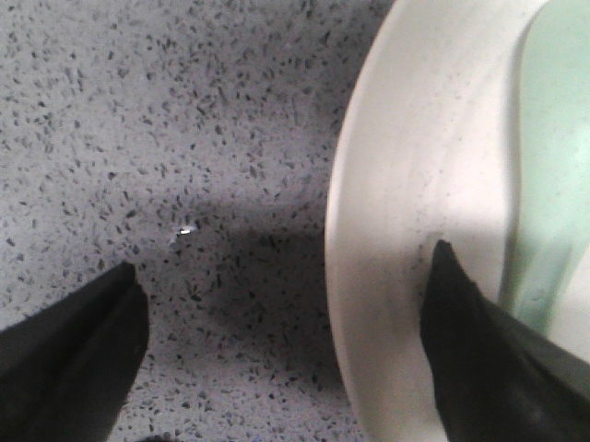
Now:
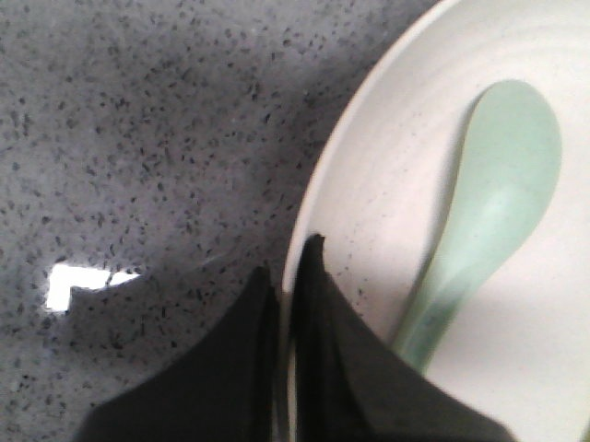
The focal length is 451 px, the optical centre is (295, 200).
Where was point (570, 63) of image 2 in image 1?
out of view
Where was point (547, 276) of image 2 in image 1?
out of view
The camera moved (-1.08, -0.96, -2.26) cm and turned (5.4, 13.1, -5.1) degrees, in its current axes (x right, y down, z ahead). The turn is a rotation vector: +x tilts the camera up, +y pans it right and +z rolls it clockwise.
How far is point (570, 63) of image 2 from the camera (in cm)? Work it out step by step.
Same point in image 1: out of view, so can't triangulate
Depth by eye ≈ 16.7 cm
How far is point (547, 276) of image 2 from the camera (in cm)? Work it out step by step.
Same point in image 1: out of view, so can't triangulate
Depth by eye ≈ 17.8 cm
